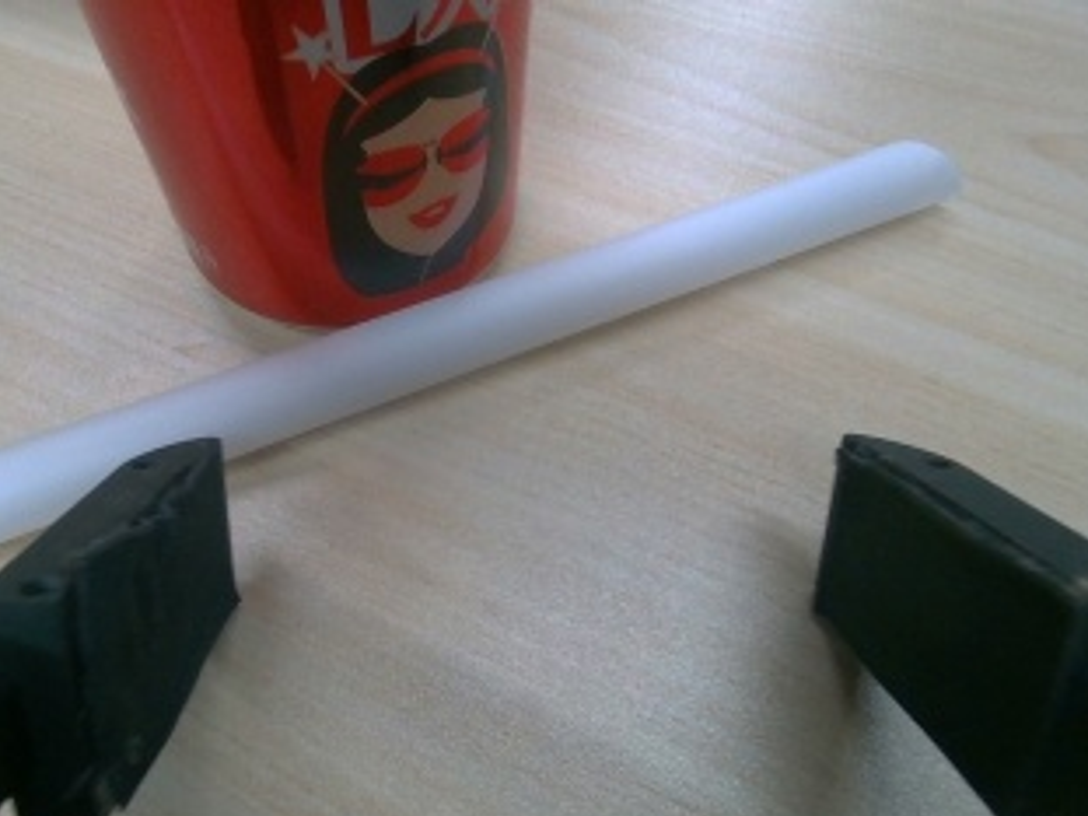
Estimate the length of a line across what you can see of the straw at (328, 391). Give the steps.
Actual span: about 1.2 cm
Endpoints: (311, 342), (338, 418)
Span in pixels = sqrt((338 - 311)^2 + (418 - 342)^2) = 81 px
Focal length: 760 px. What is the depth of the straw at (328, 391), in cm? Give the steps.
Distance from the camera = focal length * actual span / span in pixels = 760 * 1.2 / 81 = 11.3 cm
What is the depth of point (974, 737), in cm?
6.7
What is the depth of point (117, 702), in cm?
6.6
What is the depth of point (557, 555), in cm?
10.4
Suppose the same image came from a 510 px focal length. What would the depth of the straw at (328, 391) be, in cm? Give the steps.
Distance from the camera = focal length * actual span / span in pixels = 510 * 1.2 / 81 = 7.6 cm
